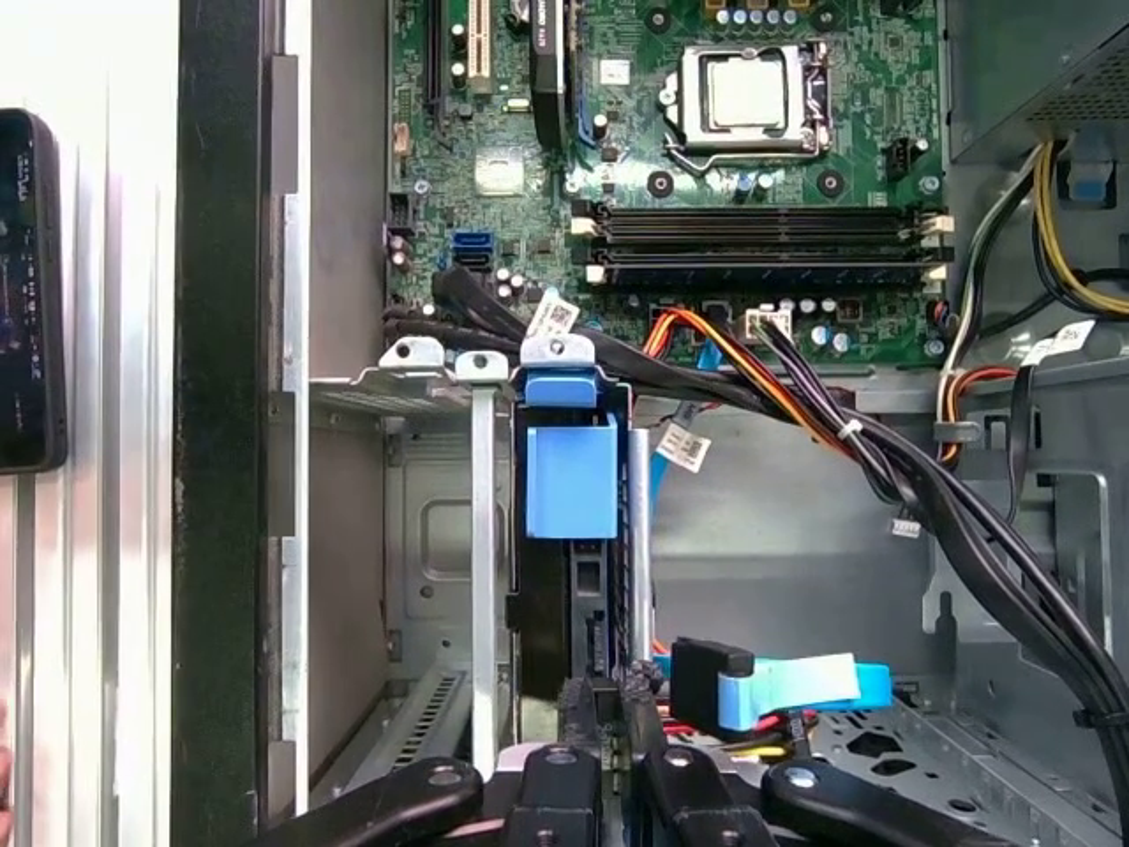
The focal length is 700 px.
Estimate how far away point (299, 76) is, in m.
0.156
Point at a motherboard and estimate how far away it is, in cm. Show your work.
Position in the image: (731, 159)
Edges: (390, 183), (942, 183)
Size in the image = 942 - 390 = 552 px
Real size ~ 24.3 cm
Depth = focal length * real size / size in the image = 700 * 24.3 / 552 = 30.8 cm
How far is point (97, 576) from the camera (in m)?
0.323
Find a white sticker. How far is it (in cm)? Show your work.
Position in the image: (680, 445)
Edges: (661, 437), (704, 457)
Size in the image = sqrt((704 - 661)**2 + (457 - 437)**2) = 47 px
Real size ~ 1.8 cm
Depth = focal length * real size / size in the image = 700 * 1.8 / 47 = 26.8 cm
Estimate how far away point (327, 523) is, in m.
0.233
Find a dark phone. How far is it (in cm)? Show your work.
Position in the image: (32, 383)
Edges: (33, 117), (33, 472)
Size in the image = 472 - 117 = 355 px
Real size ~ 16.3 cm
Depth = focal length * real size / size in the image = 700 * 16.3 / 355 = 32.1 cm
